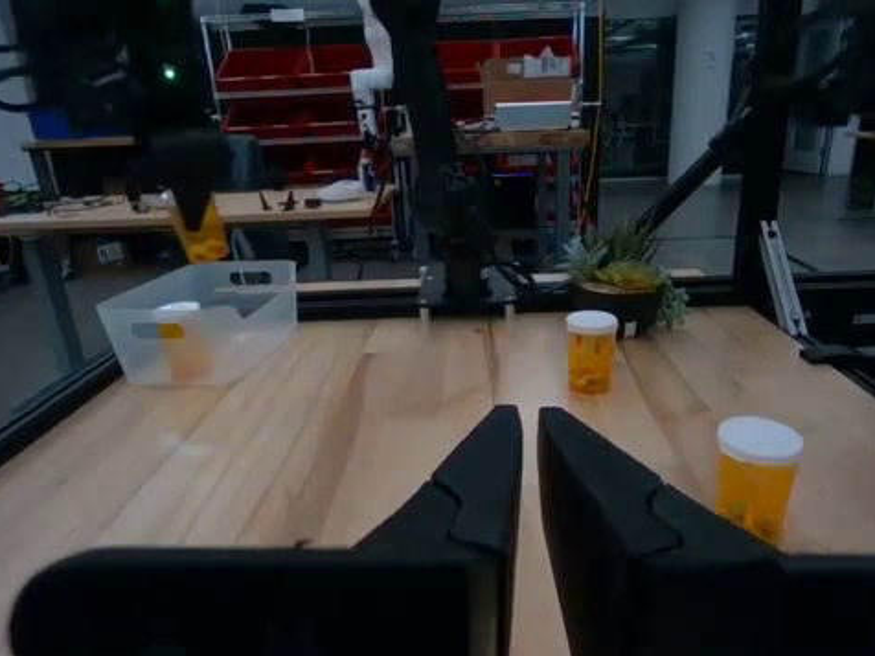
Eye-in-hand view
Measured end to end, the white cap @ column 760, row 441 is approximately 4.6 centimetres.
